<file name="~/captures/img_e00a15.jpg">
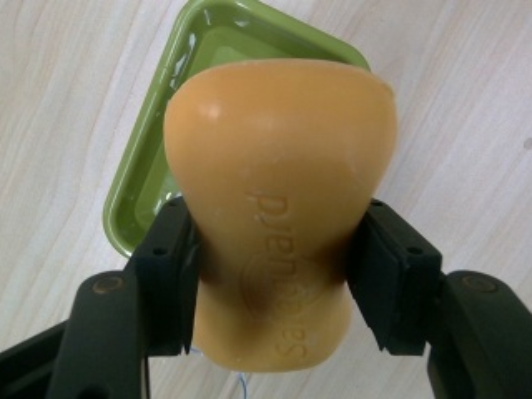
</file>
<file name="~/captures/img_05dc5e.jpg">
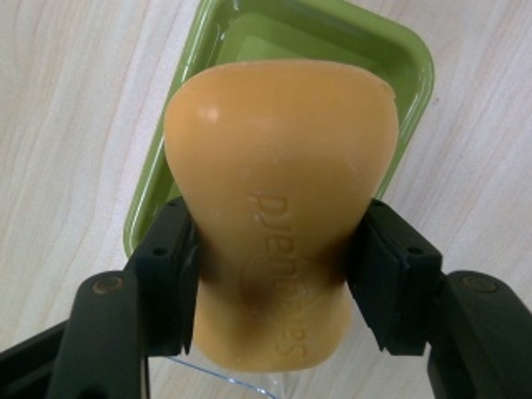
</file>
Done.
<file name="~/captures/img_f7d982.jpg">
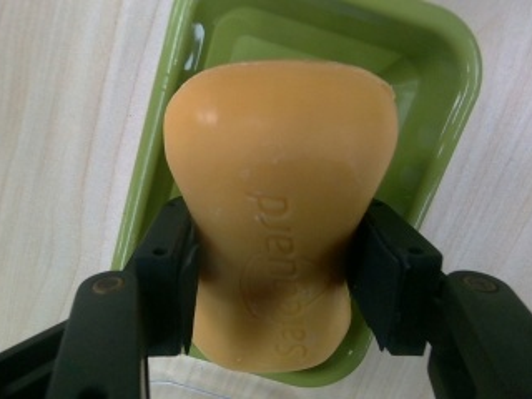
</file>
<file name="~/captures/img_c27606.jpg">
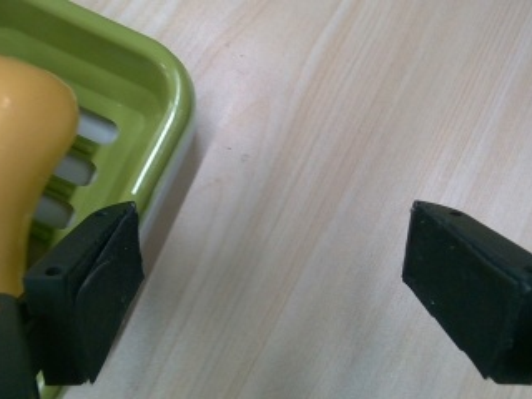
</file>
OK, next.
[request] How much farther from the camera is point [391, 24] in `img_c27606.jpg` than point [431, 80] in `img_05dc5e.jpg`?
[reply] 3.2 cm.
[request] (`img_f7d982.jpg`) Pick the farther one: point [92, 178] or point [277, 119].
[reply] Point [92, 178].
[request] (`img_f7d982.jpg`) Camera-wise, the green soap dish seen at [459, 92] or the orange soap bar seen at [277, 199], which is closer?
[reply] The orange soap bar.
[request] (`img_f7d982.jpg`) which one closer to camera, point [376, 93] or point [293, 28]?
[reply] Point [376, 93].
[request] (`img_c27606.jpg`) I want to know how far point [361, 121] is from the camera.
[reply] 16.1 cm.
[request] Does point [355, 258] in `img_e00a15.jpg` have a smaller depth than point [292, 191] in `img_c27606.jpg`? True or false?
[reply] True.
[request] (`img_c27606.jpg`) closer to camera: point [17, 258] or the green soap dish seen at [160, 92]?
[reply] Point [17, 258].
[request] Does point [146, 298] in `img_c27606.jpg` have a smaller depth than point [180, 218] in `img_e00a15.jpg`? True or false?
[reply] False.
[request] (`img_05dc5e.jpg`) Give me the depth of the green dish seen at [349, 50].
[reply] 15.2 cm.
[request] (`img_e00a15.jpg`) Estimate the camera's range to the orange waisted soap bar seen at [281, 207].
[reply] 7.7 cm.
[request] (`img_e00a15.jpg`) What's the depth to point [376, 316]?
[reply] 8.3 cm.
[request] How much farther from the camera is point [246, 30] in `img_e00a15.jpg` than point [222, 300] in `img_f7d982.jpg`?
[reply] 8.0 cm.
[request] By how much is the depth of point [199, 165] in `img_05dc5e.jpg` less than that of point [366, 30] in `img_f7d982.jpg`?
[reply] 4.2 cm.
